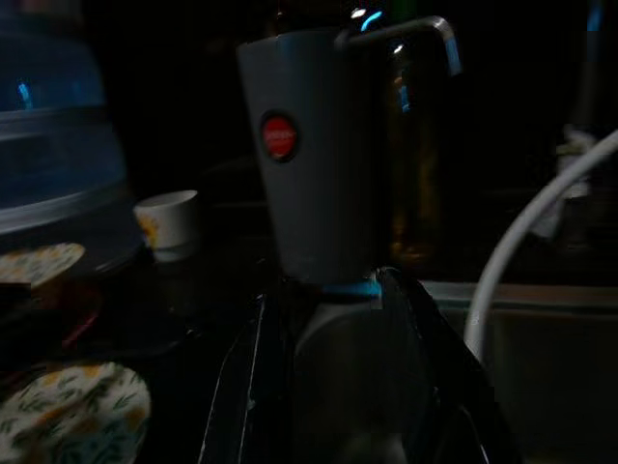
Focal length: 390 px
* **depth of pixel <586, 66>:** 34.9 centimeters
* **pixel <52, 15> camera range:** 48.1 centimeters
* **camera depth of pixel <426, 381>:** 6.8 centimeters
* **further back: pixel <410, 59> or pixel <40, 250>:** pixel <40, 250>
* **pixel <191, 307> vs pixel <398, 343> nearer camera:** pixel <398, 343>
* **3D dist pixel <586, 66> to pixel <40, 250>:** 61.0 centimeters
